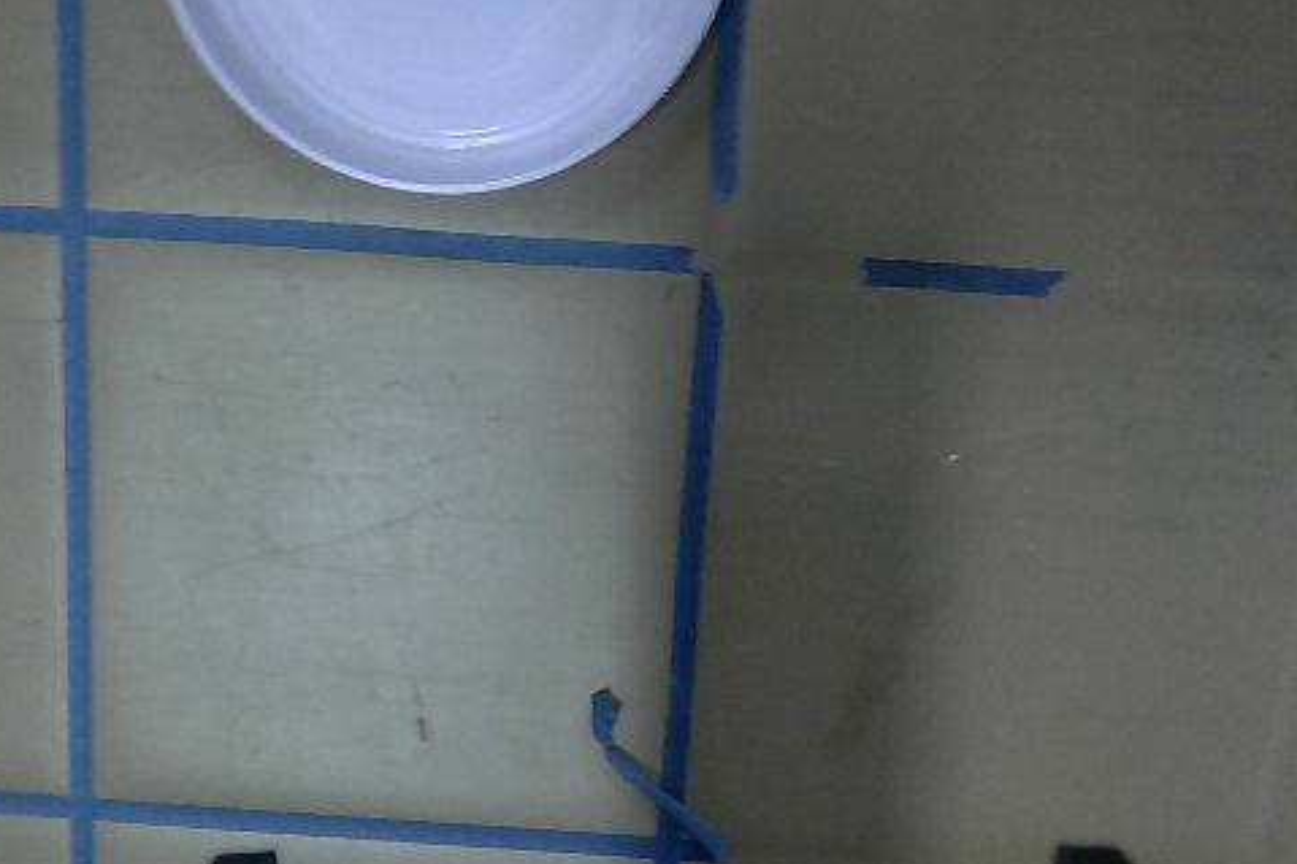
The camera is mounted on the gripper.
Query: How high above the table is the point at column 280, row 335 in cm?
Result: 0.0 centimeters
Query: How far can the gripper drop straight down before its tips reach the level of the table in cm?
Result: 32.3 centimeters
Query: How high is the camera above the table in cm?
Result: 46.9 centimeters
